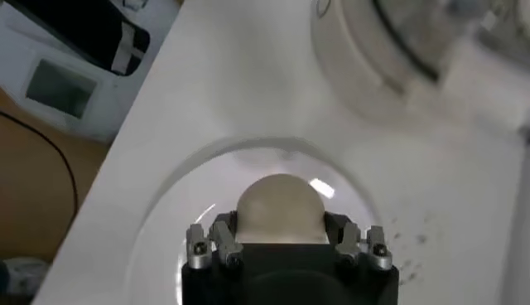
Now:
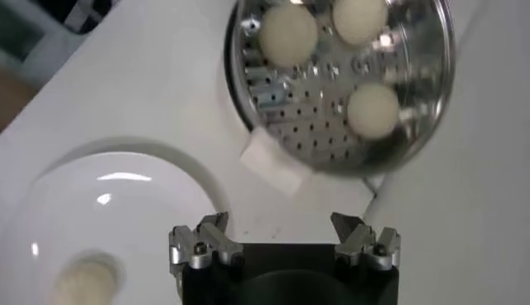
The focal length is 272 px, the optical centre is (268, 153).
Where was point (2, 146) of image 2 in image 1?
[111, 178]
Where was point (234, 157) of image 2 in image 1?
[360, 126]
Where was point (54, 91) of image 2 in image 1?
[147, 101]
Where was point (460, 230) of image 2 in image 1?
out of view
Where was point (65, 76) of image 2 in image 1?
[154, 82]
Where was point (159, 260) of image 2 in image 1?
hidden
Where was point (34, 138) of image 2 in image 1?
[140, 161]
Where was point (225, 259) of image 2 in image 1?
on the gripper
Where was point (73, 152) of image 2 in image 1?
[184, 166]
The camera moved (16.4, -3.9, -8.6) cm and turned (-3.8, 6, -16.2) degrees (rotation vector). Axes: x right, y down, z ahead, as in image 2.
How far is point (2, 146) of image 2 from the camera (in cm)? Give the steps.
In image 1: (111, 178)
Lens distortion: small
With the camera's turn undone = (111, 178) rotated by (3.8, -6, 16.2) degrees = (72, 109)
Shift in x = 72 - 2 = 70 px
Pixels from centre = 72 - 268 = -196 px
Depth = (focal length * move right - pixels from centre * move ahead) / shift = (272 * 16.4 - (-196) * (-8.6)) / 70 = (4460.8 - 1685.6) / 70 = 2775.2 / 70 = 39.6 cm
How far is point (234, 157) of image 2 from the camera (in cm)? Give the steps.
In image 1: (360, 126)
Lens distortion: small
With the camera's turn undone = (360, 126) rotated by (3.8, -6, 16.2) degrees = (336, 131)
Shift in x = 336 - 234 = 102 px
Pixels from centre = 336 - 268 = 68 px
Depth = (focal length * move right - pixels from centre * move ahead) / shift = (272 * 16.4 - 68 * (-8.6)) / 102 = (4460.8 - (-584.8)) / 102 = 5045.6 / 102 = 49.5 cm
